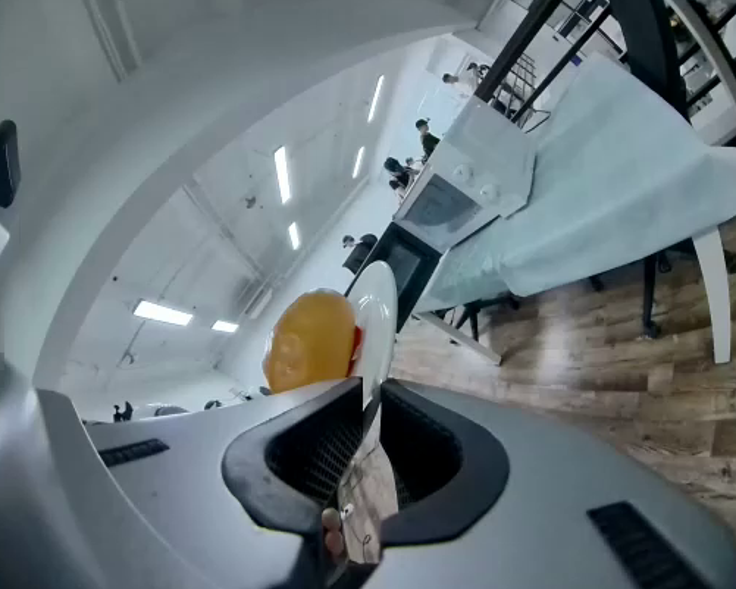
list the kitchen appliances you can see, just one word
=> microwave
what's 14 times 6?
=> it's 84
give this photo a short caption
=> gripper holding a white plate
From this vantage point, how far off is the point at (315, 131)?
=> It's roughly 351.2cm from the lens.
the white microwave seen at (453, 196) further than 100cm from cam
=> nope
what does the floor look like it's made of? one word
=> wood
